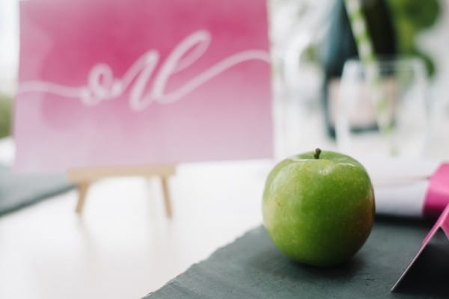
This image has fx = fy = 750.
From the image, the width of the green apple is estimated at 8 cm.
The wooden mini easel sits 68 cm from the camera.
